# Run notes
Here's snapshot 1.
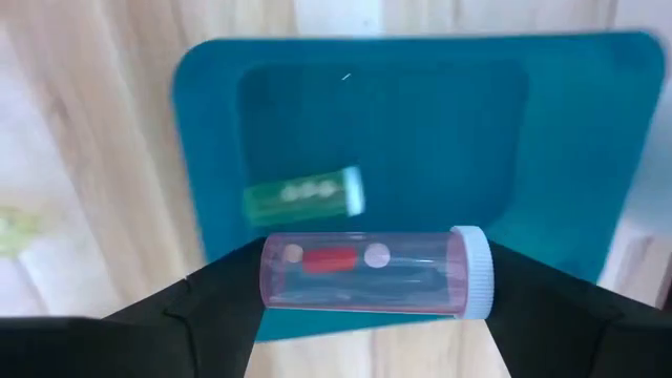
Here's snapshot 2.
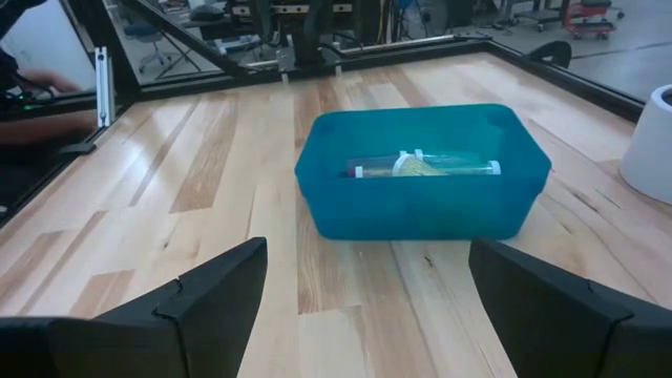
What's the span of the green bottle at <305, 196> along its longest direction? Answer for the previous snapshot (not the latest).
That's around 65 mm.
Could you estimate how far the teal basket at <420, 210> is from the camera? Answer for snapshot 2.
Depth: 259 mm.
